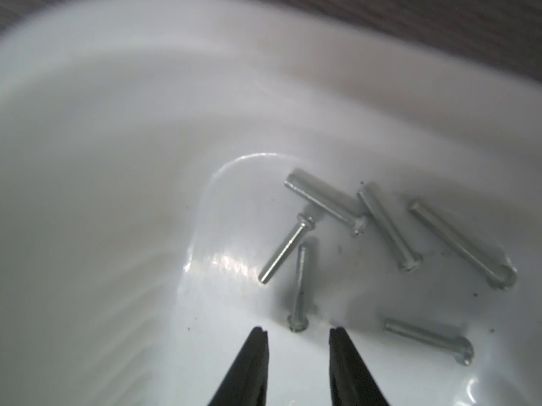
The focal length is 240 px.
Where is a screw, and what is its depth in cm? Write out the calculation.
Location: (306, 224)
Endpoints: (265, 283), (309, 215)
Size in pixels = √((309 − 265)² + (283 − 215)²) = 81 px
True size ≈ 3.3 cm
Depth = focal length × true size ÷ size in pixels = 240 × 3.3 ÷ 81 = 9.8 cm
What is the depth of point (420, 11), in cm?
7.9
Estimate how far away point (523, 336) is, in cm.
9.6
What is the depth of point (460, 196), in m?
0.090
